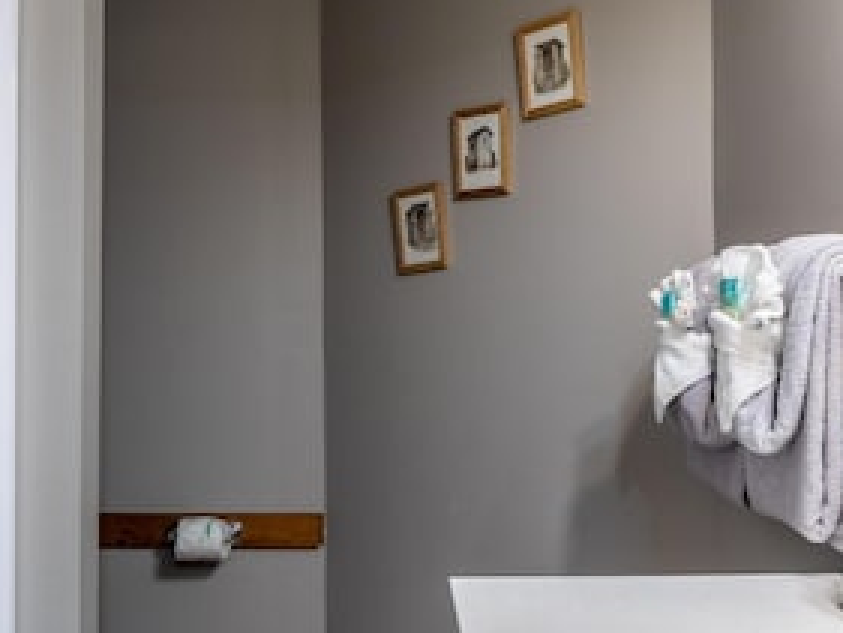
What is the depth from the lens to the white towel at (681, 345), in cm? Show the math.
Edges: (662, 278), (664, 419)
Physical span across the view ≈ 19.9 cm
Apparent span = √((664 − 662)² + (419 − 278)²) = 141 px
Focal length ≈ 870 px
Distance = focal length × physical span ÷ apparent span = 870 × 19.9 ÷ 141 = 122.8 cm
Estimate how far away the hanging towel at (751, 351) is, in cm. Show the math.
Edges: (732, 246), (732, 434)
Physical span across the view ≈ 24.5 cm
Apparent span = 434 − 246 = 188 px
Distance = focal length × physical span ÷ apparent span = 870 × 24.5 ÷ 188 = 113.4 cm
